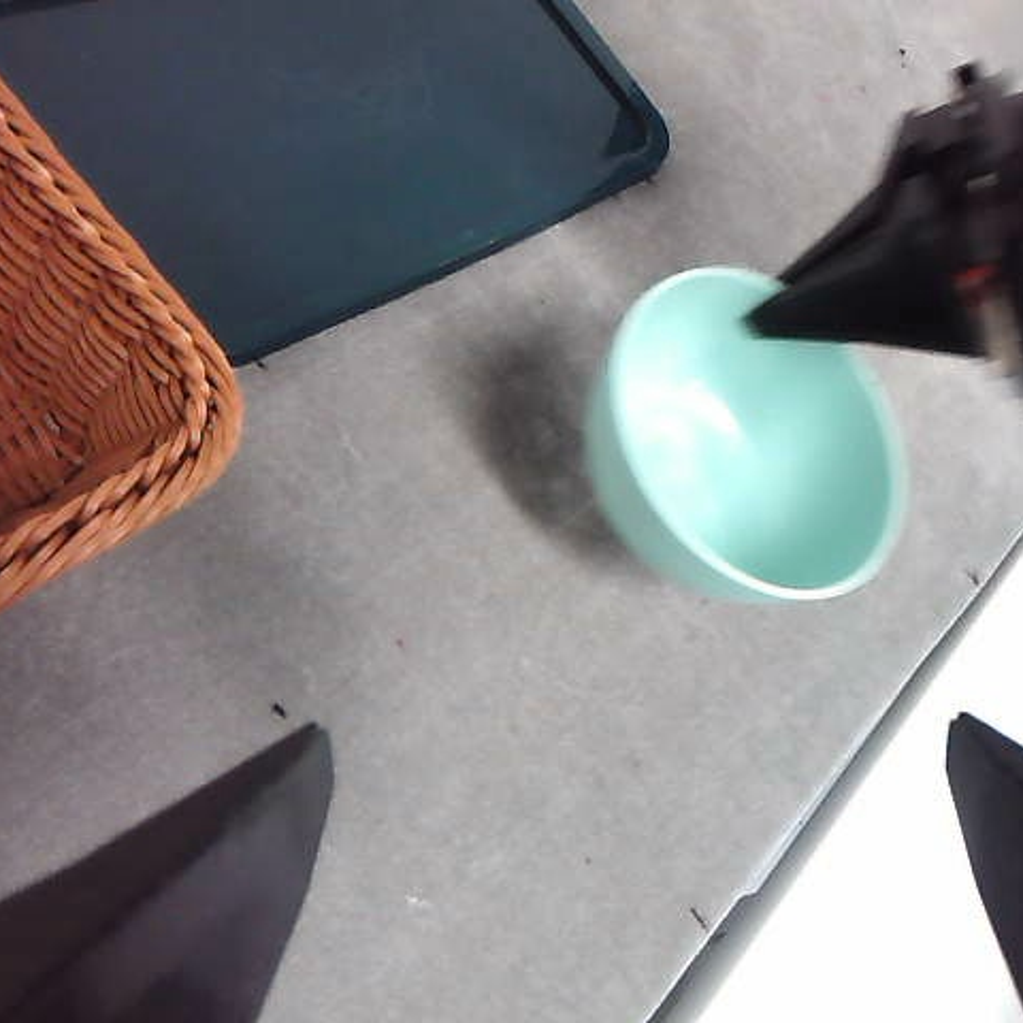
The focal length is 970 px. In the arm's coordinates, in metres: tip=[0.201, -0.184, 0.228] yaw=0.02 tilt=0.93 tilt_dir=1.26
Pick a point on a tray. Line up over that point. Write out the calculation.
Tray: pixel (310, 150)
Where the gripper would land: (368, 924)
Error right in the picture ≈ -0.062 m
Error up in the picture ≈ 0.276 m
Picture right, in the arm's axes = (cos(yaw), sin(yaw)) = (cos(0.02), sin(0.02)) = (1.000, 0.020)
Picture up, in the arm's axes = (-sin(yaw), cos(yaw)) = (-0.020, 1.000)
Move = error right · picture right + error up · picture up = -0.062 · (1.000, 0.020) + 0.276 · (-0.020, 1.000) = (-0.068, 0.275) m
New position = tip + move = (0.201, -0.184) + (-0.068, 0.275) = (0.133, 0.091) m
Length of the move = √((-0.068)² + 0.275²) = 0.283 m
Already lined up (within 0.02 m)? 0.283 ≥ 0.02, so no
